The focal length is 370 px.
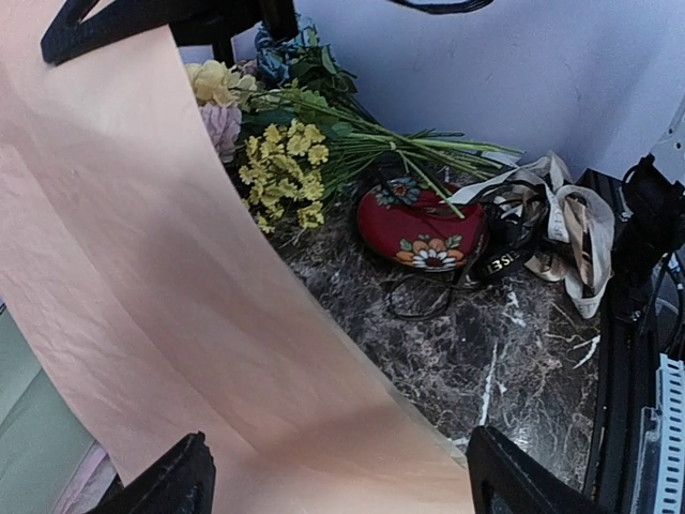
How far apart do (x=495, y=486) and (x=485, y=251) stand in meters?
0.329

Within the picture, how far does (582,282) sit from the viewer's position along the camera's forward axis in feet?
1.141

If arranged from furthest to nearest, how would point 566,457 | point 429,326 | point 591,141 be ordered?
point 591,141
point 429,326
point 566,457

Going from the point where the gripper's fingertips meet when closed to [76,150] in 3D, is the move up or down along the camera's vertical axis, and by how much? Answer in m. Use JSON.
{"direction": "up", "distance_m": 0.097}

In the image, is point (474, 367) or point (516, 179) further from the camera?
point (516, 179)

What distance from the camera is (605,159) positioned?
18.96 inches

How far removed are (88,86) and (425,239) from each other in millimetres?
360

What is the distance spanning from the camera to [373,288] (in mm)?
374

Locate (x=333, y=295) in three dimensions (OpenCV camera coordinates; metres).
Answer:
(0.000, 0.037, 0.371)

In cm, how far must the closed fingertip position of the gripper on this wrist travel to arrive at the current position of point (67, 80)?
16.5

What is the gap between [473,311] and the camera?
1.141ft

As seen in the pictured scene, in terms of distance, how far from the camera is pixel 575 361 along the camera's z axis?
299 mm

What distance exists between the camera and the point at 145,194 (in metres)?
0.120

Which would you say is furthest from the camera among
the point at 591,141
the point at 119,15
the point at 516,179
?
the point at 591,141

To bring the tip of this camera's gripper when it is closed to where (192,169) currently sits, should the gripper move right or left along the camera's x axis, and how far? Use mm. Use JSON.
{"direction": "left", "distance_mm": 47}

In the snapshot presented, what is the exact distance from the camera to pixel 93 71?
0.106 m

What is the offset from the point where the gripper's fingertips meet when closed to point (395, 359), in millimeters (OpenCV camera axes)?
(54, 37, 228)

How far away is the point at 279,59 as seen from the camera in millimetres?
514

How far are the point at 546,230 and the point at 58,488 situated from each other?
1.850 feet

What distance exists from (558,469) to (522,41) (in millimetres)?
543

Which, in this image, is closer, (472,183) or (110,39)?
(110,39)

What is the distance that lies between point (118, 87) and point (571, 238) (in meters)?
0.425

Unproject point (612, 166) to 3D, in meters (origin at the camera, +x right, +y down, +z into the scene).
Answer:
(0.471, -0.155, 0.482)

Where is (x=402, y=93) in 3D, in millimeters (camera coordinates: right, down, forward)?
(119, -281, 577)

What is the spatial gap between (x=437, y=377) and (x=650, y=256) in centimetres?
28.3

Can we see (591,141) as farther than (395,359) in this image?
Yes

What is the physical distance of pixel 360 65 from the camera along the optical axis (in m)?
0.574
